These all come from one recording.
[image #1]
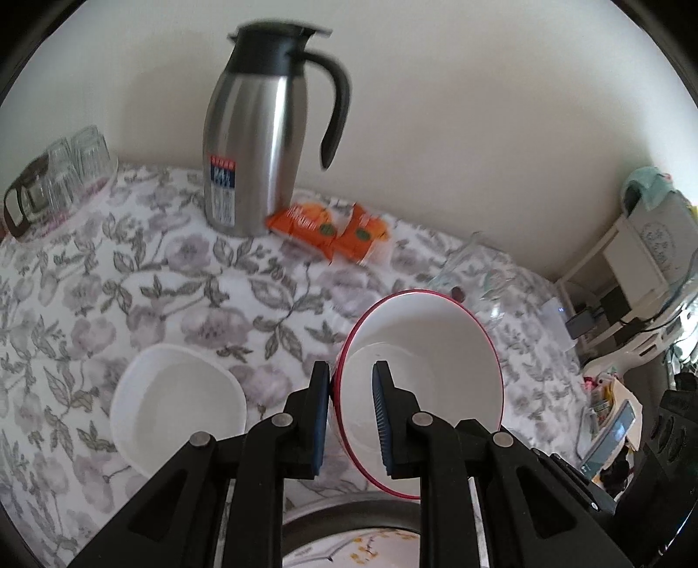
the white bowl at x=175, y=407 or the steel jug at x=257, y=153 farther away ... The steel jug
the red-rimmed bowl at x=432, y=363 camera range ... 178 millimetres
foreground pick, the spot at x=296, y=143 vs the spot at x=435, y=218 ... The spot at x=296, y=143
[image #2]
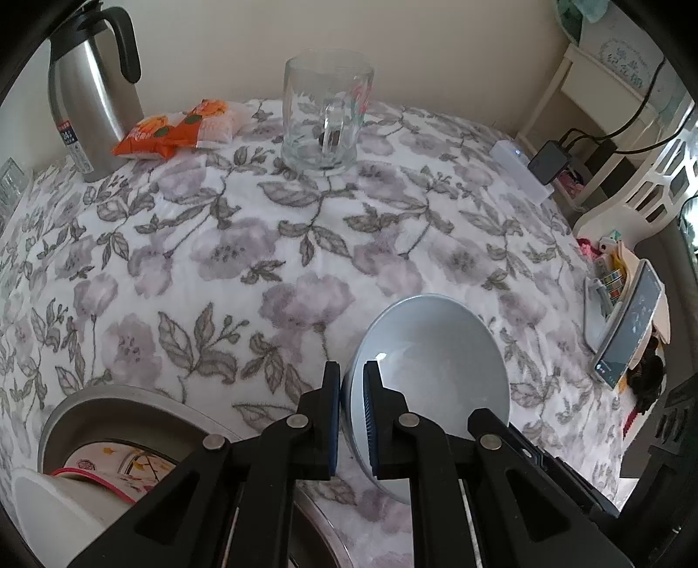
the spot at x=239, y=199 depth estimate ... 229 millimetres
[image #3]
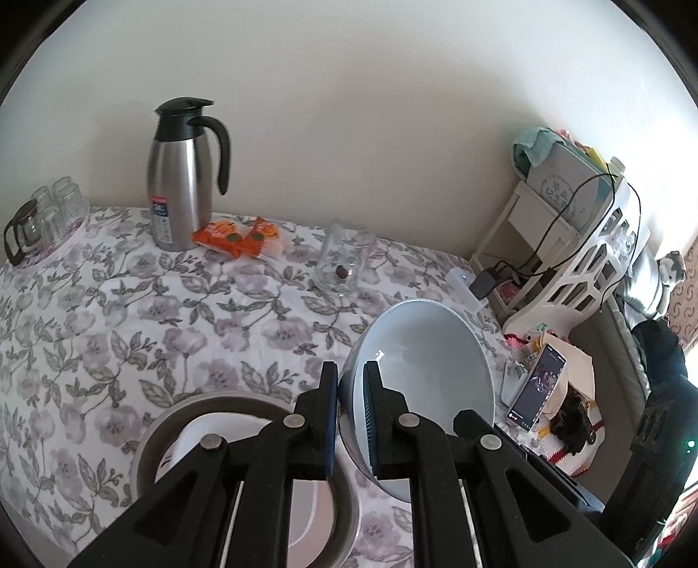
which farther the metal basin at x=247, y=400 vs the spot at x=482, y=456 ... The metal basin at x=247, y=400
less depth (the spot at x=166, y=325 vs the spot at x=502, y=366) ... The spot at x=166, y=325
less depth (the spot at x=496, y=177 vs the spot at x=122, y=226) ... The spot at x=122, y=226
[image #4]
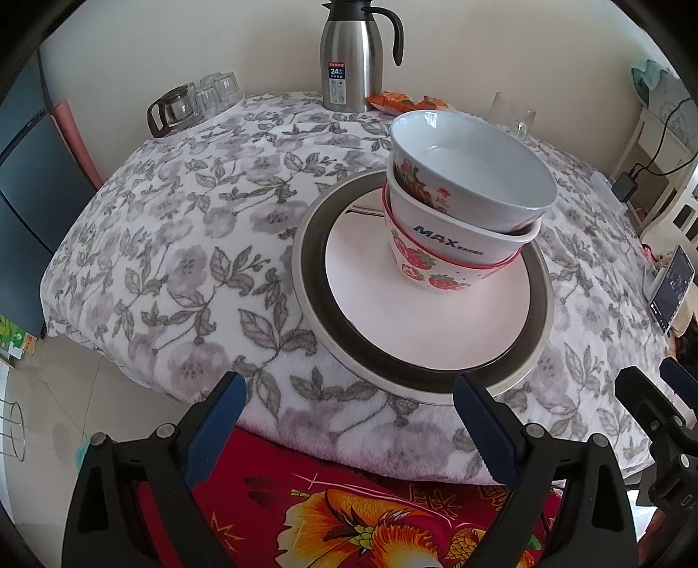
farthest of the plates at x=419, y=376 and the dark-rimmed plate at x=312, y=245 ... The dark-rimmed plate
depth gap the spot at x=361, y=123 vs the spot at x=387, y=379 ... 258 millimetres
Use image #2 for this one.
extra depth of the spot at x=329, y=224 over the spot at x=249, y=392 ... 60 millimetres
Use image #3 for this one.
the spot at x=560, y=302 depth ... 531 millimetres
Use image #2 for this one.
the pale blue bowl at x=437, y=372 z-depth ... 167 millimetres
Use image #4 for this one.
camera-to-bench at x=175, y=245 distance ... 297 millimetres
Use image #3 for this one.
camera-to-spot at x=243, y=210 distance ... 554 millimetres
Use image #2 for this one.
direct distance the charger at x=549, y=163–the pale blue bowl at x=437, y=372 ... 346 millimetres
